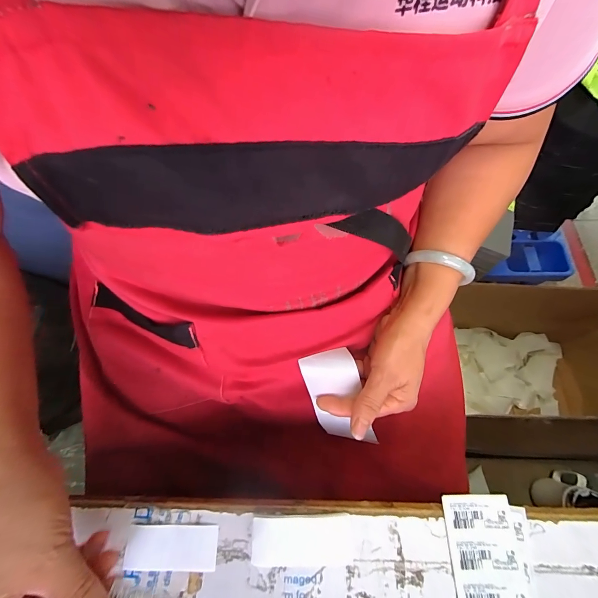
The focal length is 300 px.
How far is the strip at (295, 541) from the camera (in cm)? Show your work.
Endpoints: (251, 543), (352, 539)
Actual size ≈ 8.0 cm
Size in the image = √((352 - 251)² + (543 - 539)²) = 101 px
Distance from the camera = focal length × actual size / size in the image = 300 × 8.0 / 101 = 23.8 cm
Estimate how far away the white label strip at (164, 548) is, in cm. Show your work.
Endpoints: (125, 547), (217, 549)
Actual size ≈ 7.4 cm
Size in the image = √((217 - 125)² + (549 - 547)²) = 92 px
Distance from the camera = focal length × actual size / size in the image = 300 × 7.4 / 92 = 24.1 cm
